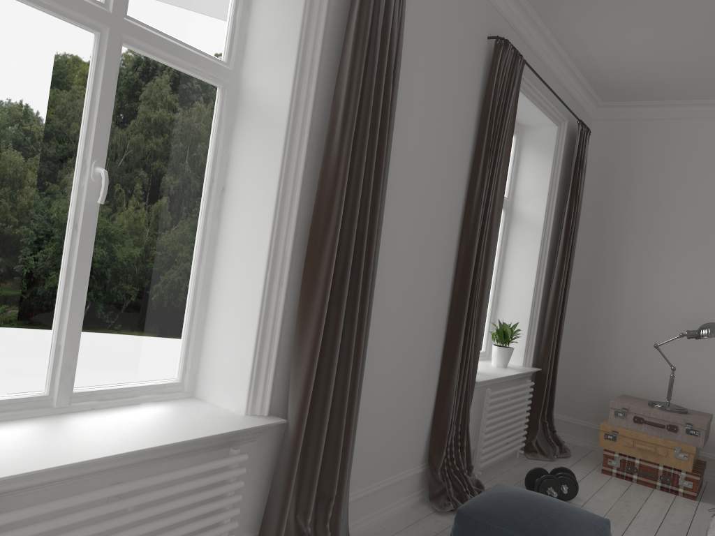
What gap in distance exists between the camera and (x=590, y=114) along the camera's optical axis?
5.47 metres

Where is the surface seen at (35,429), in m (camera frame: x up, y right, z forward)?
(-0.48, -0.95, 1.83)

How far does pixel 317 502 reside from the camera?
249cm

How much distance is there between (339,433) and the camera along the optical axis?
2.47m

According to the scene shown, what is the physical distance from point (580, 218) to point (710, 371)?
5.39ft

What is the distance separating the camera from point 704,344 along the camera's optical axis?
16.3 ft

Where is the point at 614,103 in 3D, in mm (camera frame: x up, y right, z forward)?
(1440, 2254, 5423)

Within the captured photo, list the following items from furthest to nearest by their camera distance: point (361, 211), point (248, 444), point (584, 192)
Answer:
1. point (584, 192)
2. point (361, 211)
3. point (248, 444)

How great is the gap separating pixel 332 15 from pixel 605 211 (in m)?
3.87

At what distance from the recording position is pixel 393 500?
331 centimetres

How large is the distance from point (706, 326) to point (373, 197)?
323cm

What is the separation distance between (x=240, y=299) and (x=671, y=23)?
3.19 meters

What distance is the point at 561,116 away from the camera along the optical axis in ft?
16.0

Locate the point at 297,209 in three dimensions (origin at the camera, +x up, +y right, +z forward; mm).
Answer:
(224, -229, 2347)

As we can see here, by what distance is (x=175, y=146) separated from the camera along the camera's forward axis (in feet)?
7.54

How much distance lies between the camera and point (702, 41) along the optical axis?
3963mm

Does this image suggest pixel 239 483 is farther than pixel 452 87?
No

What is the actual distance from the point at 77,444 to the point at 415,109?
6.83 feet

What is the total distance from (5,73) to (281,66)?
0.94m

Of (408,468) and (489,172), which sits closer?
(408,468)

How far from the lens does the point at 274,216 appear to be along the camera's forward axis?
7.60ft

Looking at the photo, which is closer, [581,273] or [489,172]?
[489,172]

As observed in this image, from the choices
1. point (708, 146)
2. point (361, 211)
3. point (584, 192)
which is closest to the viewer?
point (361, 211)
